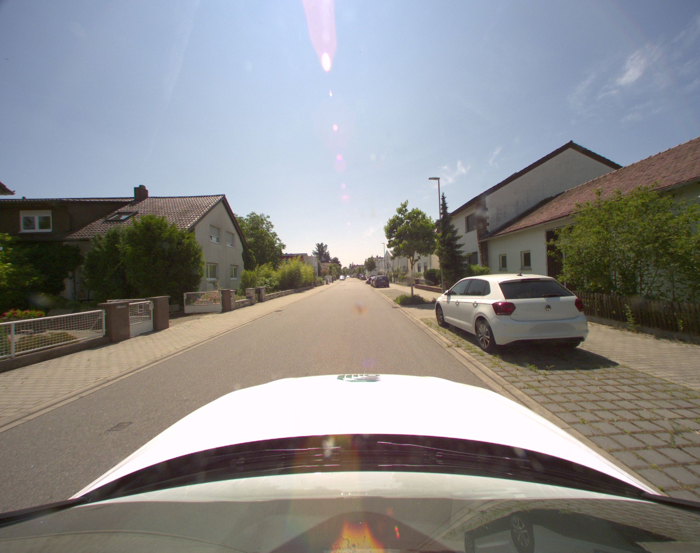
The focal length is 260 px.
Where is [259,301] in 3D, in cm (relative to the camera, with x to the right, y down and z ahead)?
(-632, 175, 1729)

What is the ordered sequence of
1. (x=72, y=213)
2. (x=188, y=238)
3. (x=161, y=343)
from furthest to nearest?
(x=72, y=213) → (x=188, y=238) → (x=161, y=343)

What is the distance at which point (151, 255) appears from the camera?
1260 cm

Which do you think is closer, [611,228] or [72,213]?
[611,228]

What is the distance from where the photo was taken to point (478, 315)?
5.35m

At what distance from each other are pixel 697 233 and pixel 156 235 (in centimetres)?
1809

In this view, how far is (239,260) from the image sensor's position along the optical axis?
24646mm

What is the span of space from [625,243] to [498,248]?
11220 mm

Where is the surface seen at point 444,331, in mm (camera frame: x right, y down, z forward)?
(2273, 1426, 6667)

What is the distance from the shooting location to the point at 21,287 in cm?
1298

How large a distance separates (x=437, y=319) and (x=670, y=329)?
4876 millimetres

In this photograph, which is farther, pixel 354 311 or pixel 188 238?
pixel 188 238

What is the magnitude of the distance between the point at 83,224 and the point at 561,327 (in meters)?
24.1

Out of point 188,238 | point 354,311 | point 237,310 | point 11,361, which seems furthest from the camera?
point 188,238

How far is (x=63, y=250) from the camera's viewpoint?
15.1 metres

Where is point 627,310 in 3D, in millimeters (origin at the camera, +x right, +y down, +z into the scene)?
(6243, 803, 5994)

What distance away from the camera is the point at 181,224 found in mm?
16465

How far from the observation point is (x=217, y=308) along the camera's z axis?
12.4 metres

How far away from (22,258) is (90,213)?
461 cm

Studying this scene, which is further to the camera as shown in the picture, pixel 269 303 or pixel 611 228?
pixel 269 303

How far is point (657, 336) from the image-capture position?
526 cm

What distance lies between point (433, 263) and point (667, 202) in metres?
25.4

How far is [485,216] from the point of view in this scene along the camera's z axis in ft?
59.0
